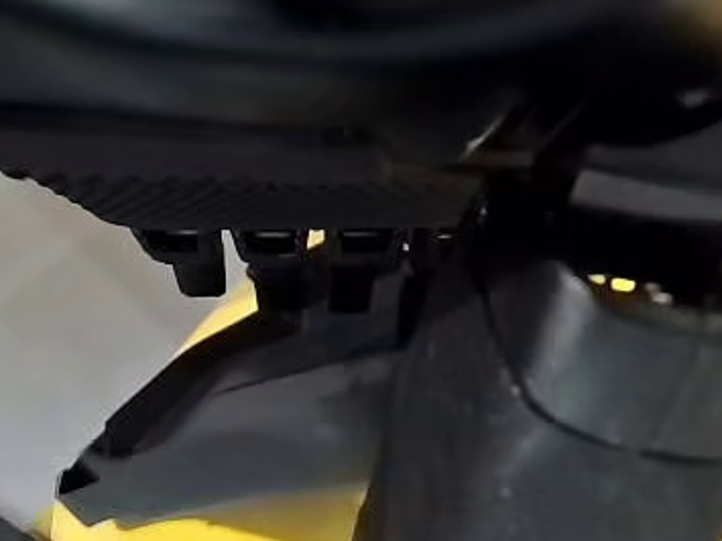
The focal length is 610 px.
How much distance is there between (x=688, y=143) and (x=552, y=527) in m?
0.036

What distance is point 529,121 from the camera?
57 mm

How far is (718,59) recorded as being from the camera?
52 mm

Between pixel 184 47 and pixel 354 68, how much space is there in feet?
0.044

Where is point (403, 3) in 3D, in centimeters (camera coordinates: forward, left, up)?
(4.9, -0.3, 1.9)

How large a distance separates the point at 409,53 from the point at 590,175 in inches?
0.71

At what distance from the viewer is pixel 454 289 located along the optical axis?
6.6 centimetres

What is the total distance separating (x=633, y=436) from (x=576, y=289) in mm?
14

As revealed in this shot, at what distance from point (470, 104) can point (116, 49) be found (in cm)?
2.9

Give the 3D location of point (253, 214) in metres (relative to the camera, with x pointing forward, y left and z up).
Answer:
(0.083, 0.015, 0.007)

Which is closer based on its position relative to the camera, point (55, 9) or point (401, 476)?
point (55, 9)

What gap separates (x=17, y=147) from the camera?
6.2 cm

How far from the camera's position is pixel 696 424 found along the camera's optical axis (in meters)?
0.054

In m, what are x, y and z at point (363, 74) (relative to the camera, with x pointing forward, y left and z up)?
(0.052, 0.000, 0.015)

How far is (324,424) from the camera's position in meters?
0.114

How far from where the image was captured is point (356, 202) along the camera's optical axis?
77mm

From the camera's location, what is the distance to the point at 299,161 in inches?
2.42

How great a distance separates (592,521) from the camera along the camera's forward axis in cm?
5.7
